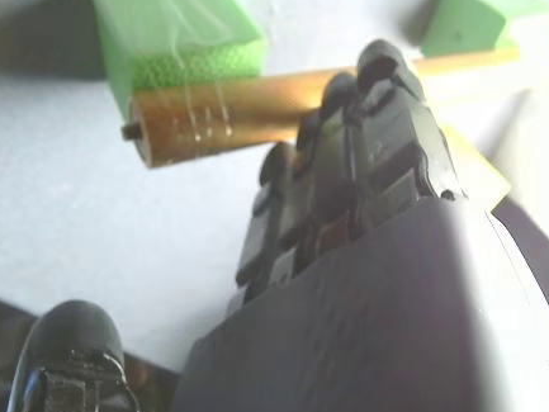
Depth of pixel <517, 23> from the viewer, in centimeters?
The camera is 27.2cm from pixel <517, 23>.
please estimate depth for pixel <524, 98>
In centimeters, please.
It's roughly 54.7cm from the lens.
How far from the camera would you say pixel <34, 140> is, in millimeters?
Its depth is about 242mm.
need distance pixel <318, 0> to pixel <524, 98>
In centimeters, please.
I get 41.6cm.
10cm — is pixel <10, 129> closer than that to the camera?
no
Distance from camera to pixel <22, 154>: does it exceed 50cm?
no
